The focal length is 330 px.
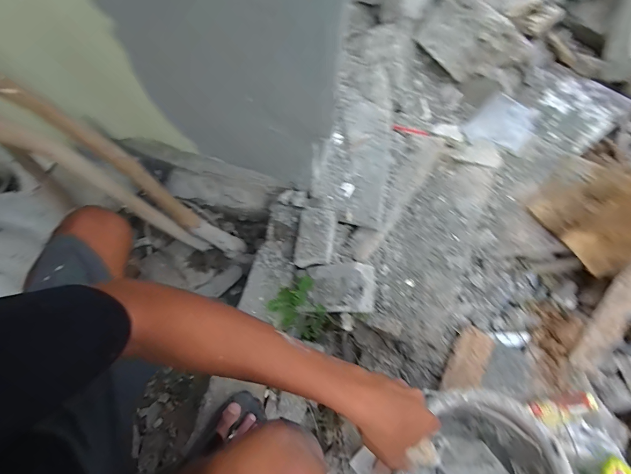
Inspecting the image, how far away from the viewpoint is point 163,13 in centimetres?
42.1

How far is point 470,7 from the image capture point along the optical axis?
2.370ft

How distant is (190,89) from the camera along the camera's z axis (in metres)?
0.564

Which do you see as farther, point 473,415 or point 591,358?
point 591,358

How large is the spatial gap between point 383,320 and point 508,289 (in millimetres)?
271

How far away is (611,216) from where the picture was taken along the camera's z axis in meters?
0.597

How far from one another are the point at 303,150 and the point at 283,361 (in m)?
0.413

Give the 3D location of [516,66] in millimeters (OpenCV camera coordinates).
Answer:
(476, -401, 769)

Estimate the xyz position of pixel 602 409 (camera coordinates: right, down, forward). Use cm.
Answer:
(51.9, 31.1, 58.9)

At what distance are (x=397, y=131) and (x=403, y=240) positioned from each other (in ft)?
0.851

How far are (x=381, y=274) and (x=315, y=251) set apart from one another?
0.154 m

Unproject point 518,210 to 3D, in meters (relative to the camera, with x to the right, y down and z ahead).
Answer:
(0.419, -0.054, 0.674)

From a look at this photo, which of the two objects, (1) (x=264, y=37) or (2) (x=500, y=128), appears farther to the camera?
(2) (x=500, y=128)

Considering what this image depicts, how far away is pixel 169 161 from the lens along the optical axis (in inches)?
31.67

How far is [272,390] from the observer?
2.481 ft

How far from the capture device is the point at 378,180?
28.98 inches

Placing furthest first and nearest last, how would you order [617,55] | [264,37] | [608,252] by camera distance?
[617,55], [608,252], [264,37]

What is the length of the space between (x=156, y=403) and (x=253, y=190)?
0.602 m

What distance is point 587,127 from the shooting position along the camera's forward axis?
682 millimetres

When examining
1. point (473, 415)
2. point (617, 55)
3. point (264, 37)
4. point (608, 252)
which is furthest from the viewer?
point (617, 55)

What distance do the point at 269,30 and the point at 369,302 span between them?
1.696ft

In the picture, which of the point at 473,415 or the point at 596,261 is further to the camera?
the point at 596,261

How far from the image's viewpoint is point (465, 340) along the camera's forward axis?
63.5 cm
